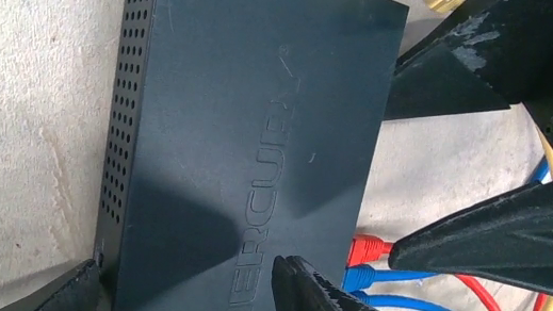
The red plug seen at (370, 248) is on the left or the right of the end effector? My answer: right.
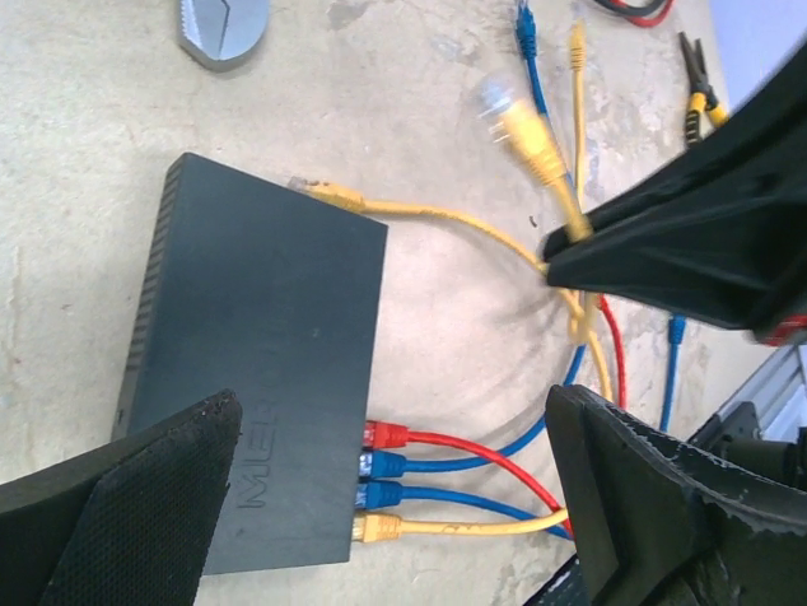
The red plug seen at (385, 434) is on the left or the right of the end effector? My answer: left.
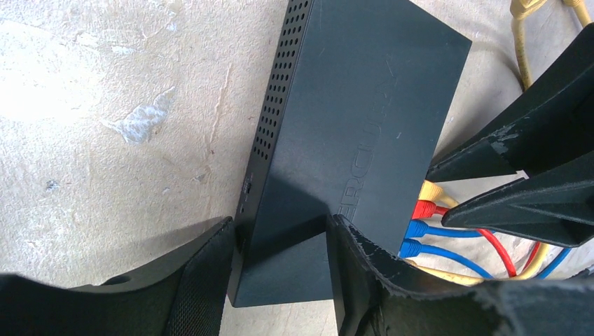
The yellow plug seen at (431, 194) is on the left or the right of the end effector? My answer: right.
